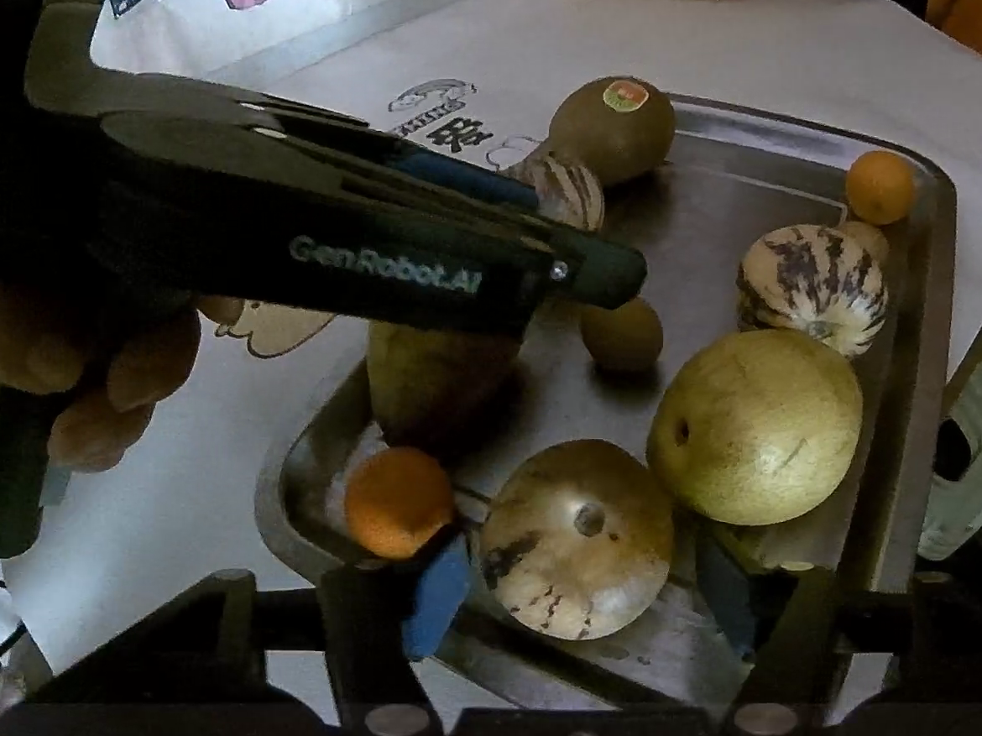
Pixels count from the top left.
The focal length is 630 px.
> Treated as a south-up map, would the yellow-green pear lie to the south of the striped pale melon?
A. no
B. yes
B
> If a strip of tape covers one side edge of the picture far enough to hide the yellow-green pear but not the striped pale melon, which edge is it on: left or right?
A. left
B. right
B
> If the image is revealed gradually from the bottom up, which of the striped pale melon or the yellow-green pear appears last?
A. the yellow-green pear
B. the striped pale melon
A
> If the yellow-green pear had been mistakenly moved to exactly where the striped pale melon is, which way would it need to go back in the image, left or right?
A. right
B. left
A
